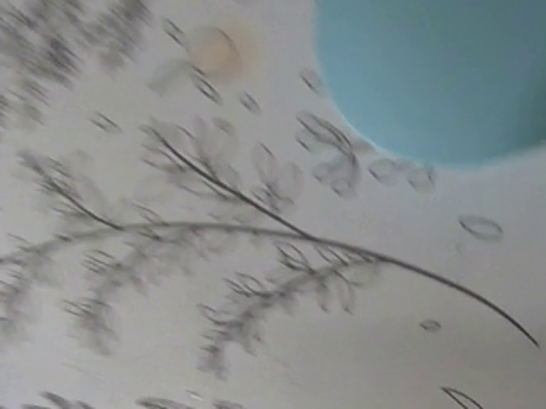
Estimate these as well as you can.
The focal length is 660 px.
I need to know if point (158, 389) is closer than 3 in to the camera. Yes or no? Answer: No
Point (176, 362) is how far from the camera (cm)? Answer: 13.7 cm
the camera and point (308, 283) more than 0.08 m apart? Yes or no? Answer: Yes
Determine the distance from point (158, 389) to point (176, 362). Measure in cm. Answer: 0.8 cm
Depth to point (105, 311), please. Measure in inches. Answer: 5.6 in
